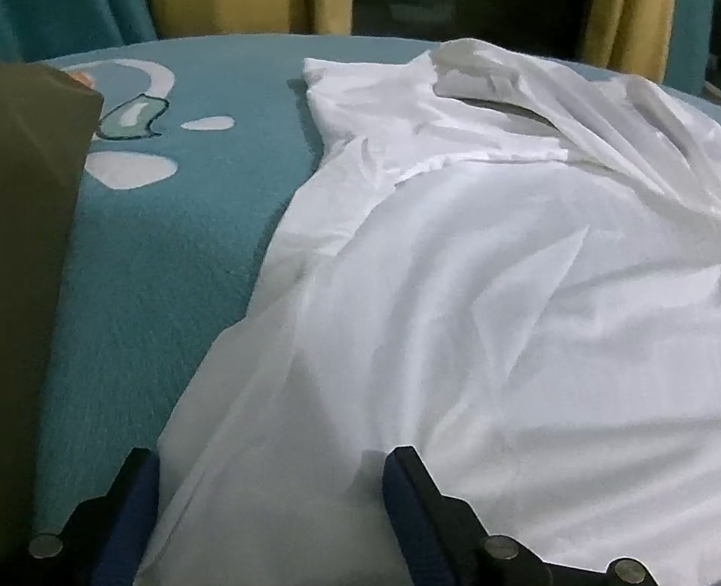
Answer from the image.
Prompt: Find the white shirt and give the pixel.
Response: (x=542, y=310)

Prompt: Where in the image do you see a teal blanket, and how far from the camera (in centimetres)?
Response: (x=141, y=295), 16.0 cm

